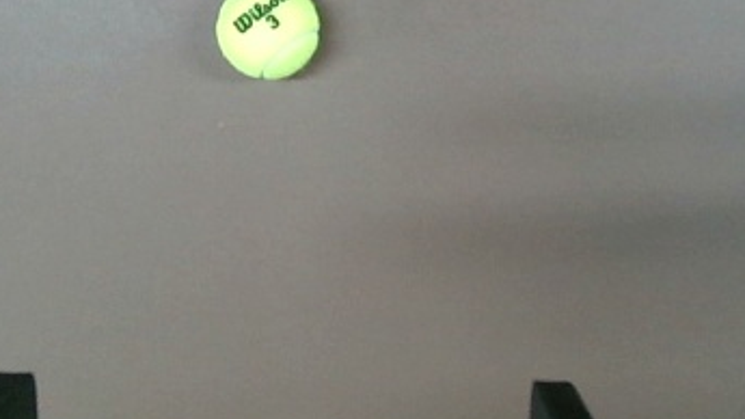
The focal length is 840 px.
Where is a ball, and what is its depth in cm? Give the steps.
Location: (271, 20)
Endpoints: (217, 28), (318, 28)
Size in pixels = 318 - 217 = 101 px
Actual size ~ 6.6 cm
Depth = focal length * actual size / size in pixels = 840 * 6.6 / 101 = 54.9 cm
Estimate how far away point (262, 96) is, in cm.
60.1
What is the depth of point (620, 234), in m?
0.609
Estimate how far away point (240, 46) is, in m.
0.544
